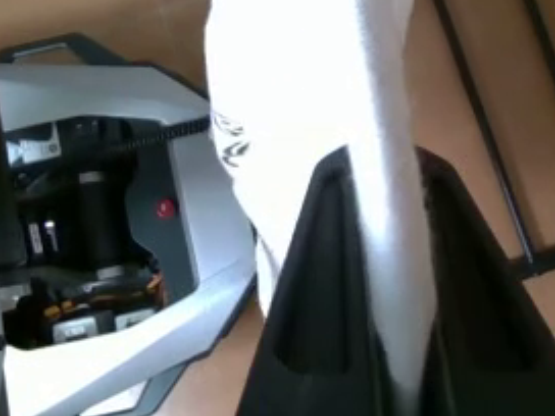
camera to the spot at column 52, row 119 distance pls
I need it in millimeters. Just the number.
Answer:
1007
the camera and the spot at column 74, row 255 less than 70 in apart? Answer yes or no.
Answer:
yes
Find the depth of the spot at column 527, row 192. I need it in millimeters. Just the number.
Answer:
1224
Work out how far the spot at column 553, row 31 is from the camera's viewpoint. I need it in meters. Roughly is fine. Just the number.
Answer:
1.23
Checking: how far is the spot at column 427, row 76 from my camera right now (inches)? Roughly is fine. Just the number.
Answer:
49
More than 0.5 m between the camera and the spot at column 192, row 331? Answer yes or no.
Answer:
yes
